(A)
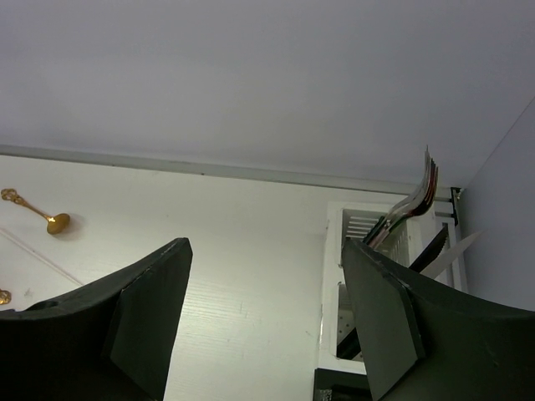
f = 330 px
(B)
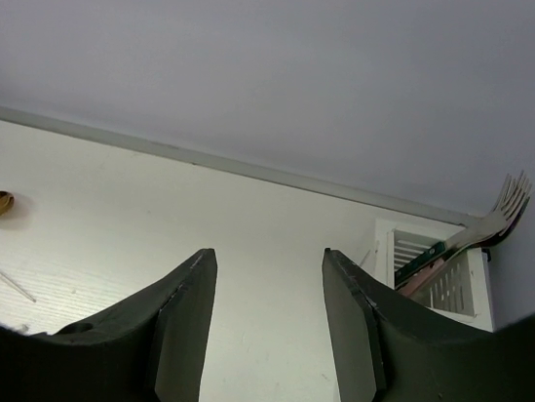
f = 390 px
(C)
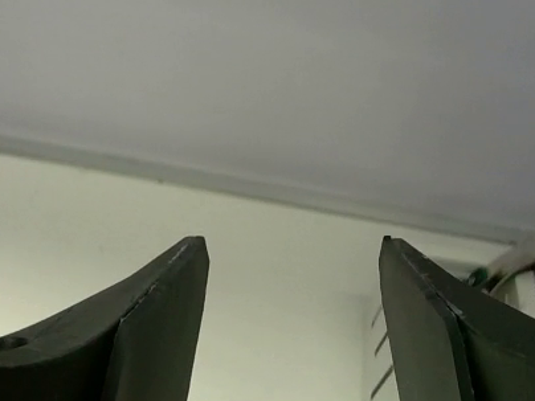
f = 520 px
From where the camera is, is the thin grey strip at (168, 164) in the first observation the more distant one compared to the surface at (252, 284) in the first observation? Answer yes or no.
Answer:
Yes.
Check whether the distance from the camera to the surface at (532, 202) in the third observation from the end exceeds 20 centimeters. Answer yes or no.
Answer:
Yes.
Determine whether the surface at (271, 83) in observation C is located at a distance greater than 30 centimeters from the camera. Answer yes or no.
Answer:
Yes.
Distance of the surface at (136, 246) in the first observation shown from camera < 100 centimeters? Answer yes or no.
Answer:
Yes.
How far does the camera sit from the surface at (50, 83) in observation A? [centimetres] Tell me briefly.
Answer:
Depth: 52.9 centimeters.
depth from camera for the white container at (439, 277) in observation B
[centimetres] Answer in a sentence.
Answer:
The camera is 41.2 centimeters from the white container at (439, 277) in observation B.
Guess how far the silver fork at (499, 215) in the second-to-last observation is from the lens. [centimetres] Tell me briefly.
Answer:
Close to 34.6 centimeters.
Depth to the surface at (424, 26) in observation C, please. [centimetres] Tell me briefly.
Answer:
Roughly 41.2 centimeters from the viewpoint.
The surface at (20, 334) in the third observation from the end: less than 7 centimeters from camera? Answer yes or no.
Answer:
Yes.
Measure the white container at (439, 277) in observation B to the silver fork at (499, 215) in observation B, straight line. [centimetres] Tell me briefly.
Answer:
Best guess: 9.9 centimeters.
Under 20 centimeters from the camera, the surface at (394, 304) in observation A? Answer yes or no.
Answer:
Yes.
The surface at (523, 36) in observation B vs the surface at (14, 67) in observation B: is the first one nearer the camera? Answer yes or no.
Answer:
Yes.
